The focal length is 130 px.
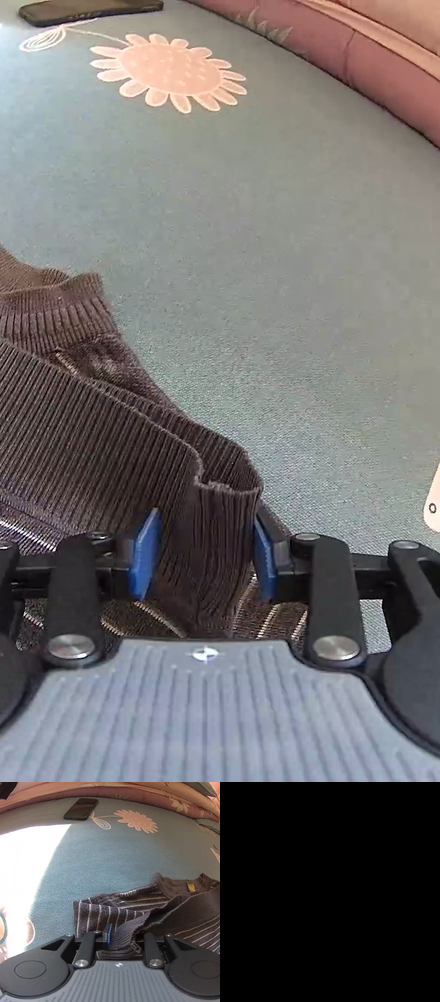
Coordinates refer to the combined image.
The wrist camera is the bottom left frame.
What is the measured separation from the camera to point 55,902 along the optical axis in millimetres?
193

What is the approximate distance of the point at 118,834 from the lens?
0.986 feet

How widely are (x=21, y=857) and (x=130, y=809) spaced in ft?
1.30

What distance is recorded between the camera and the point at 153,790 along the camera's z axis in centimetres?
40.8

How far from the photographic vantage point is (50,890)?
0.658 ft

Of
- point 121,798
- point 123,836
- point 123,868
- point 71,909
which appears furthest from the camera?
point 121,798

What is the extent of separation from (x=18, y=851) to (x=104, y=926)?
0.26 m

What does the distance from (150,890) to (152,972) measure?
7.11 inches

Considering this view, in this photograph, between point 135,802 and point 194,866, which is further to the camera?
point 135,802

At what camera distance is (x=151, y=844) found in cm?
30.8

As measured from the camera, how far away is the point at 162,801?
45.7 cm

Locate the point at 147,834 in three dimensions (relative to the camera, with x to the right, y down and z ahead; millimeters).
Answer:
(108, -171, 330)

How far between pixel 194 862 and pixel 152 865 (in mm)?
172

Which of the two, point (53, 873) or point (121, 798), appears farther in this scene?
point (121, 798)

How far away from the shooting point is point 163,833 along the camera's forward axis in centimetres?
35.5

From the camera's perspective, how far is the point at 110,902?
19.6 cm

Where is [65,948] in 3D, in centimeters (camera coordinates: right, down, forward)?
(-2.9, 3.5, 7.0)
